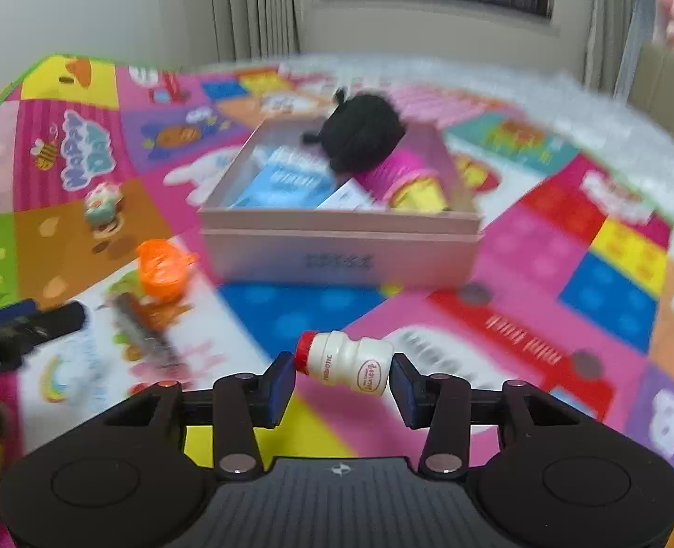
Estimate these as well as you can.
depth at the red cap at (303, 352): 13.6 cm
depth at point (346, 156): 30.3 cm
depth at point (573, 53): 142.5 cm
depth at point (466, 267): 23.8 cm
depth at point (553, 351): 20.6 cm
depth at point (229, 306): 25.0 cm
